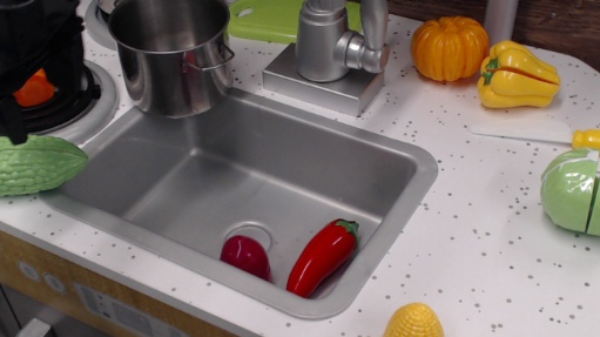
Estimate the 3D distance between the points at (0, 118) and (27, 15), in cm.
6.6
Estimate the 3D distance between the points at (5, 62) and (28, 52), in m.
0.015
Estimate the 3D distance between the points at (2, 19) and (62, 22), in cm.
5.4
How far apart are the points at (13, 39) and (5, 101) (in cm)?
3.9
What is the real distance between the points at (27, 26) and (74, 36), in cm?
4.9
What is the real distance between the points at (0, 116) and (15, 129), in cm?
2.2
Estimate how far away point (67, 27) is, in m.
0.463
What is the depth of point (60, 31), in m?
0.463
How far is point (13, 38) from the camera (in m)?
0.411
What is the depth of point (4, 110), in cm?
43.2
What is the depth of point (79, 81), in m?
0.497
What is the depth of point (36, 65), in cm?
45.5
